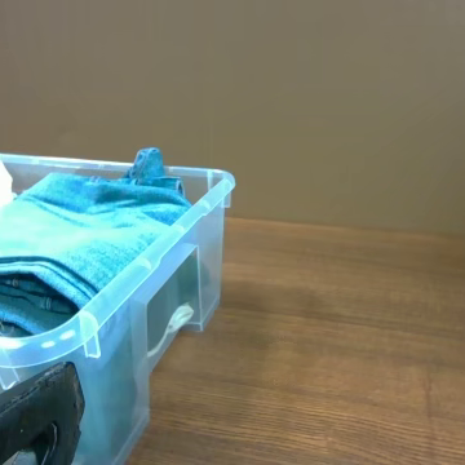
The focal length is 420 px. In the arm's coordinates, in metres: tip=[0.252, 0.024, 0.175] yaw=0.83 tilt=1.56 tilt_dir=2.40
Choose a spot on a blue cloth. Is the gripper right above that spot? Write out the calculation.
Blue cloth: at (17, 270)
Going straight down, the gripper lands: below the picture
Offset right in the picture: about -0.161 m
Offset up in the picture: about 0.137 m
Picture right, in the arm's axes = (cos(yaw), sin(yaw)) = (cos(0.83), sin(0.83)) = (0.675, 0.738)
Picture up, in the arm's axes = (-sin(yaw), cos(yaw)) = (-0.738, 0.675)
Move = offset right * picture right + offset up * picture up = -0.161 * (0.675, 0.738) + 0.137 * (-0.738, 0.675) = (-0.210, -0.026) m
Goal = tip + move = (0.252, 0.024) + (-0.210, -0.026) = (0.042, -0.002) m
Length of the move = sqrt((-0.210)^2 + (-0.026)^2) = 0.212 m
Lined up (within 0.02 m)? 0.212 >= 0.02, so no
